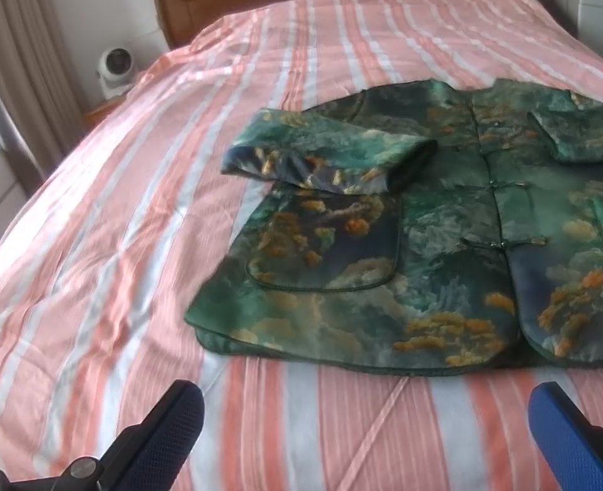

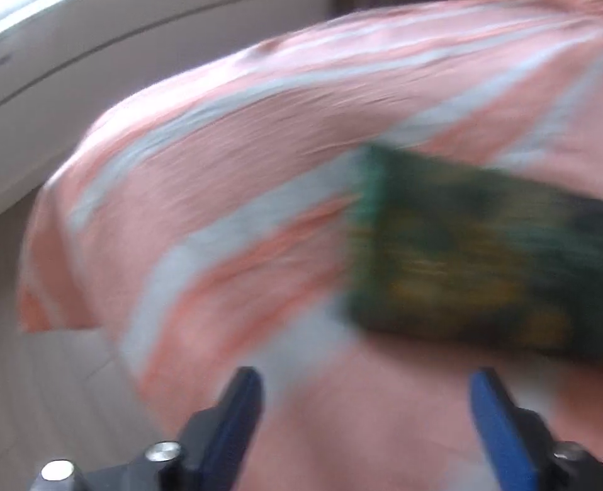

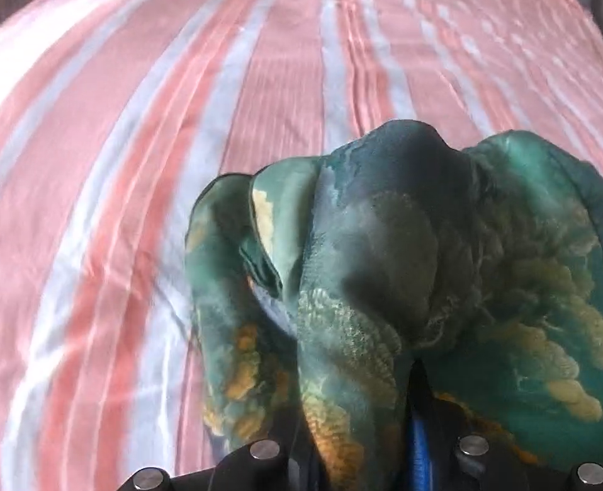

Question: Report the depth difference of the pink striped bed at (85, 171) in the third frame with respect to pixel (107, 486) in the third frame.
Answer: approximately 13.8 cm

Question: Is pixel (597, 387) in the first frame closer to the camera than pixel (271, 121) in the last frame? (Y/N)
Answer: Y

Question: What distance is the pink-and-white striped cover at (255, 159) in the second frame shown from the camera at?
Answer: approximately 23.1 cm

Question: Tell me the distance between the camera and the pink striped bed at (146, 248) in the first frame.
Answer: approximately 50.5 cm

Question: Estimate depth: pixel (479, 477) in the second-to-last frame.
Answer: approximately 11.6 cm

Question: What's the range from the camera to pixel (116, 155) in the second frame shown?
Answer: approximately 24.7 cm

